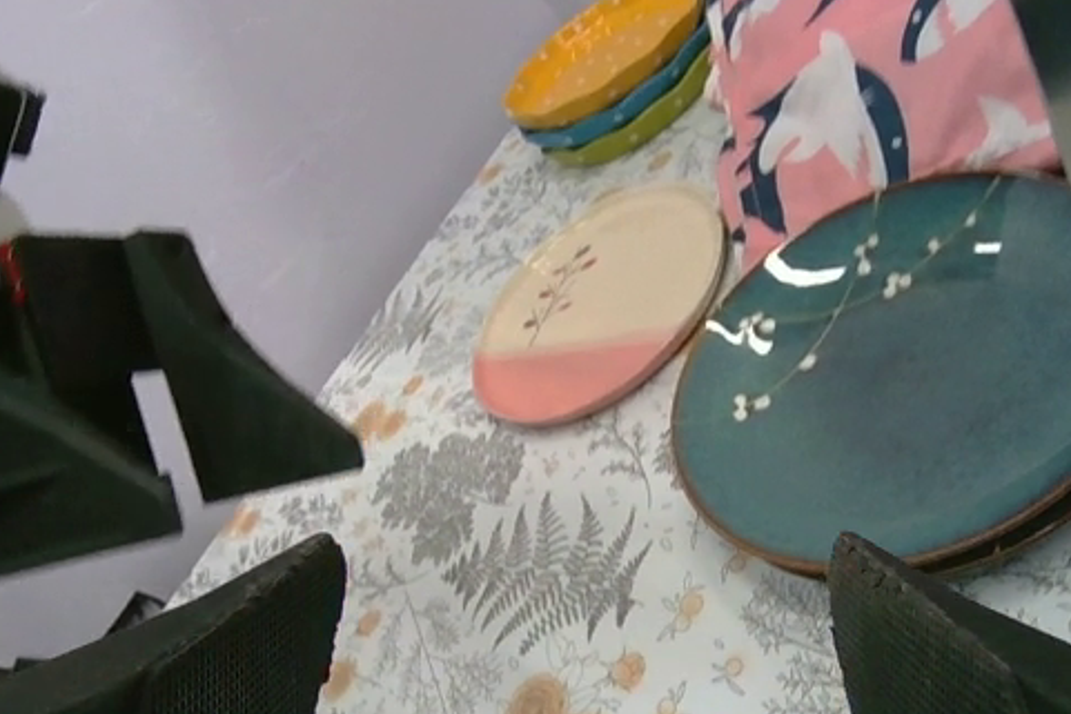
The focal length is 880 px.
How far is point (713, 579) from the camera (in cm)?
41.9
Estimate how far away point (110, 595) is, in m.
0.787
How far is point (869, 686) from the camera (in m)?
0.126
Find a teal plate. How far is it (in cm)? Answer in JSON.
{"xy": [918, 425], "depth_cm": 38.6}
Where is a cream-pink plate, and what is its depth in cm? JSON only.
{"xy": [617, 288], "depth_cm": 59.8}
